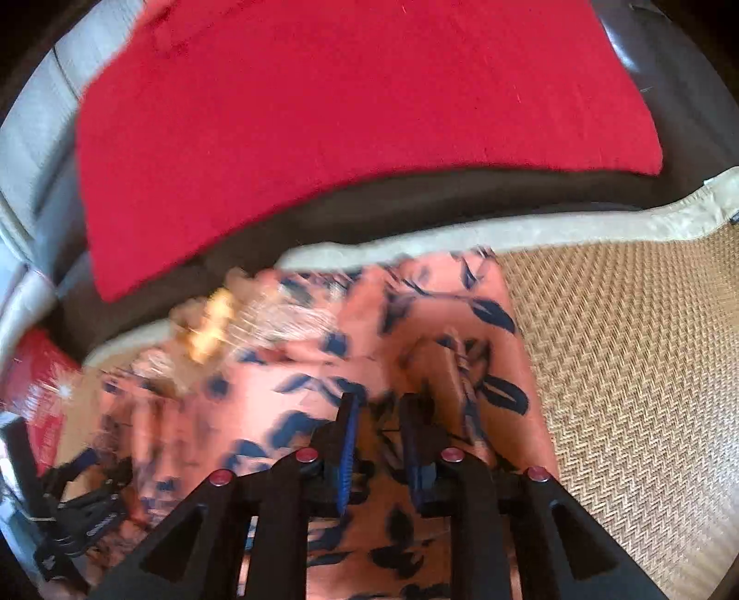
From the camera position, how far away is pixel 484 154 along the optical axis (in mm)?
189

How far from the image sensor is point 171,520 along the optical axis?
4.6 centimetres

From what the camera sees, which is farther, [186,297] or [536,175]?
[186,297]

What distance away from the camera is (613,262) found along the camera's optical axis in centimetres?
15.0

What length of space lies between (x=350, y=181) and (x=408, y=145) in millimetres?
57

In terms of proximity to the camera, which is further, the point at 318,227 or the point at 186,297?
the point at 186,297

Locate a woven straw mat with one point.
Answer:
(638, 369)

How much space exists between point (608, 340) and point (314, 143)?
259 millimetres

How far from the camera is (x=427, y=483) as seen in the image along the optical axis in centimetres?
7.2

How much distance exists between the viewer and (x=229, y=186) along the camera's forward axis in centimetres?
22.3

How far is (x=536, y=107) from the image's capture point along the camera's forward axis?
16.1cm

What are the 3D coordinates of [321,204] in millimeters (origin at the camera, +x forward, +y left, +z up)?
(226, 45, 103)

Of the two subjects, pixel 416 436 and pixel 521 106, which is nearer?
pixel 416 436

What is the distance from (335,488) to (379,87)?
0.267 meters

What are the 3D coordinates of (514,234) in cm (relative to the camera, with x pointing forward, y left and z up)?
(19.5, -11.0, 7.0)

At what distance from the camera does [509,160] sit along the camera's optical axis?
0.188 meters

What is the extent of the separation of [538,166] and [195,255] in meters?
0.353

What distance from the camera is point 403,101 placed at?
179 millimetres
